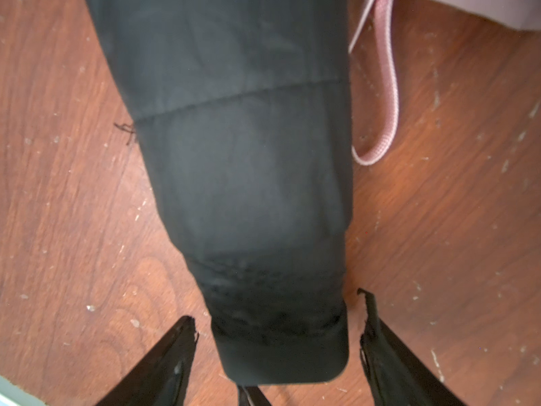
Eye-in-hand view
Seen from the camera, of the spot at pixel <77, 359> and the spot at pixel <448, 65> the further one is the spot at pixel <77, 359>.
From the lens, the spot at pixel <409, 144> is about 8.1 cm away.
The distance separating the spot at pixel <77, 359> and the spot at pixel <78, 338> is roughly 1.6 cm.
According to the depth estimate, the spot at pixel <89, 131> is 10.2 cm from the camera.
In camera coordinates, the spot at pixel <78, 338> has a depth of 13.6 cm.
